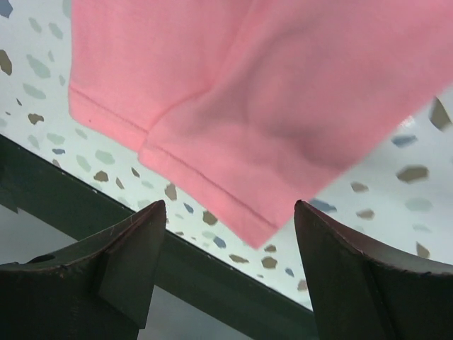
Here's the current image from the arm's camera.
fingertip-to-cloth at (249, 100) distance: 6.6cm
